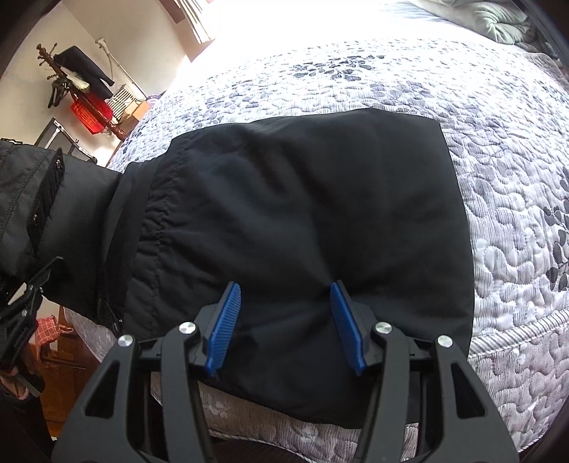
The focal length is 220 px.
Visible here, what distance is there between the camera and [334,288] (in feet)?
0.351

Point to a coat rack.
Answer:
[67,82]

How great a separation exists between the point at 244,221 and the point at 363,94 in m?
0.233

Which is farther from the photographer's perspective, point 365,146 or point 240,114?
point 240,114

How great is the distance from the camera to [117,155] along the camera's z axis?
0.486 metres

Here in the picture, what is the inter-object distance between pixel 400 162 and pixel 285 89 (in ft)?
0.896

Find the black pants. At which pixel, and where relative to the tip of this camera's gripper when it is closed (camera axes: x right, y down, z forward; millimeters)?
(302, 221), offset (8, -44, -4)

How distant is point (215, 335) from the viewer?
75mm

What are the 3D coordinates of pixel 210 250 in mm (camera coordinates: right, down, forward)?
(-46, 10, 127)

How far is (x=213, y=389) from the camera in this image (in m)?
0.145

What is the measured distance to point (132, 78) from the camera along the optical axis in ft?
4.829

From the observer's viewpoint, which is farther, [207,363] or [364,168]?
[364,168]

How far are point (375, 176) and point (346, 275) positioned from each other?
0.060 m

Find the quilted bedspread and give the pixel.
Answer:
(498, 160)

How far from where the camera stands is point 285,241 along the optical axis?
4.76 inches

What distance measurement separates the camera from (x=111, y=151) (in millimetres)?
1578

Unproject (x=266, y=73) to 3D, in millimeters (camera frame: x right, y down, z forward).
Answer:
(-42, -335, 363)

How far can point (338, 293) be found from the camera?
0.334 feet

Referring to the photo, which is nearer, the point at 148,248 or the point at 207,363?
the point at 207,363

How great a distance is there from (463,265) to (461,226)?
2.5 cm
